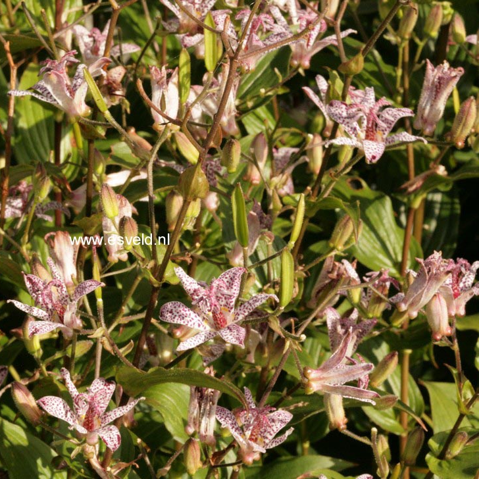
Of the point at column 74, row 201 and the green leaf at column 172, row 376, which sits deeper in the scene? The point at column 74, row 201
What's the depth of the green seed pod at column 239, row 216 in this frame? 39.7 cm
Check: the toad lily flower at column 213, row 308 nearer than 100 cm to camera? Yes
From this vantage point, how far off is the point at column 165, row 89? 44.2 cm
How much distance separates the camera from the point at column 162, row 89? 44.2 cm
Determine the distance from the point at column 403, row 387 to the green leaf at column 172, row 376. 20.5 cm
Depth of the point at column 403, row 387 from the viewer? 56.3 cm
